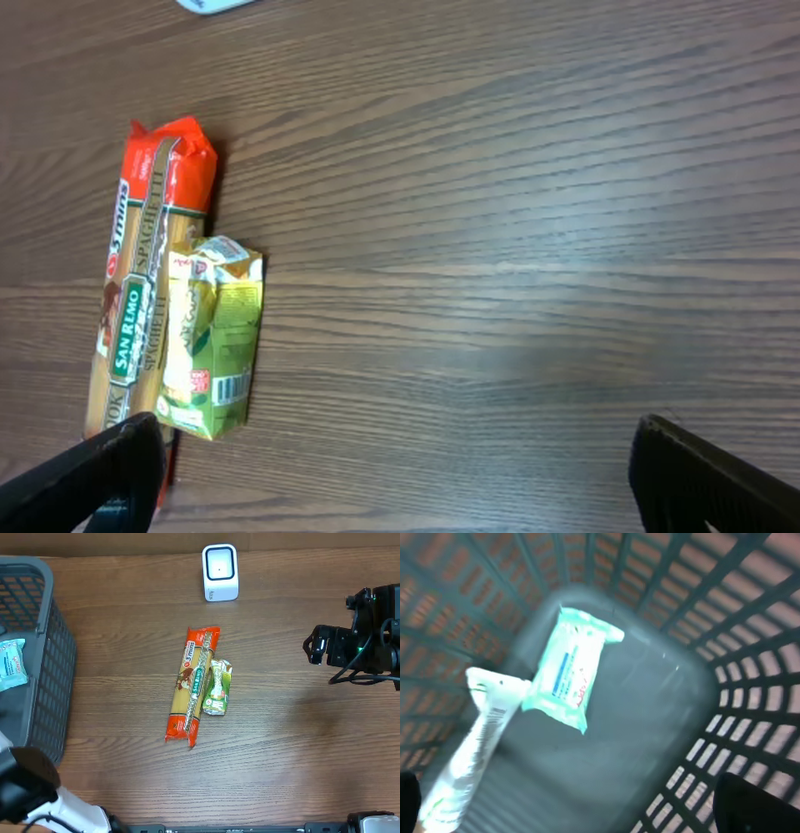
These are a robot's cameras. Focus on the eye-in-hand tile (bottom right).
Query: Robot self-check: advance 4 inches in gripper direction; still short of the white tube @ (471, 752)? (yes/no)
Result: yes
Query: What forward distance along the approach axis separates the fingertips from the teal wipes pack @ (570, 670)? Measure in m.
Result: 0.210 metres
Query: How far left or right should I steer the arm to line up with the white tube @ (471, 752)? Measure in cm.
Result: left by 9.2 centimetres
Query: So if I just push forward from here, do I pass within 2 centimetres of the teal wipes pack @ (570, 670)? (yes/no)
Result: no
